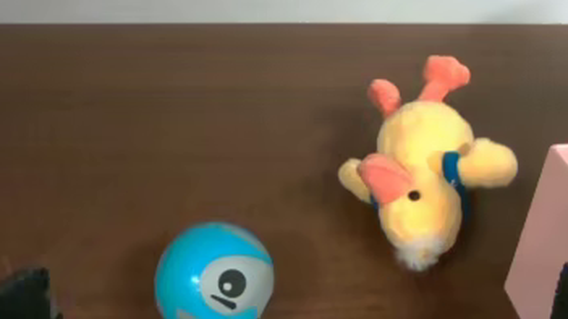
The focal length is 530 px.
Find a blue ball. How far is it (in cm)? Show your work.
Position in the image: (214, 276)
Opposite edges: (156, 282), (272, 282)
Size in the image = 272 − 156 = 116 px
True size ≈ 5.5 cm
Depth = focal length × true size ÷ size in the image = 530 × 5.5 ÷ 116 = 25.1 cm
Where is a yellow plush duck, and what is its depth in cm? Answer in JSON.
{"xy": [429, 162], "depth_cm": 32.7}
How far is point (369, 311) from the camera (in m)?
0.288
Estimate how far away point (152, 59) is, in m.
0.536
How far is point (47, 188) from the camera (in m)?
0.367
